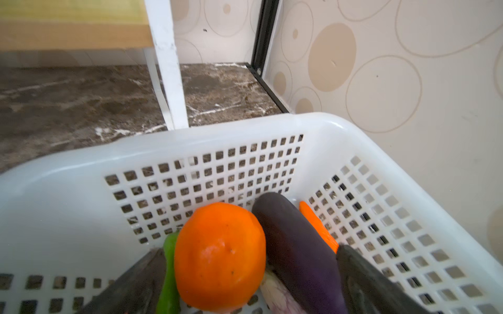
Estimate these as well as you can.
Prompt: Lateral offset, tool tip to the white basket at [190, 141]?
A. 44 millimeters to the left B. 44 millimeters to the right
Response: A

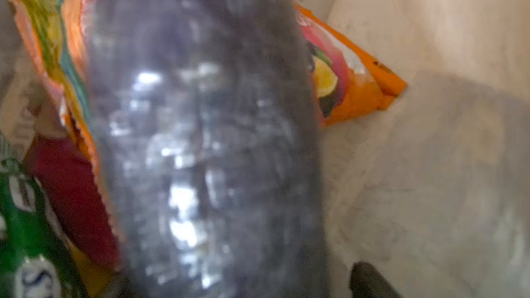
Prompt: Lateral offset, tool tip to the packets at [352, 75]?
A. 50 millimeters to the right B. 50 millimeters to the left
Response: A

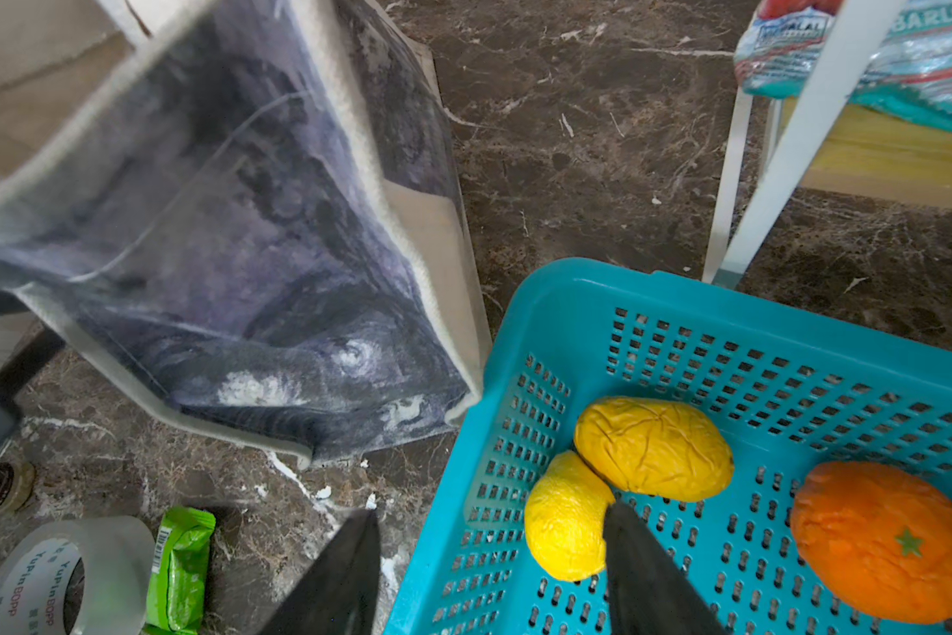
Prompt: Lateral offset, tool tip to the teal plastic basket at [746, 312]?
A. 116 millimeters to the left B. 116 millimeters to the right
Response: B

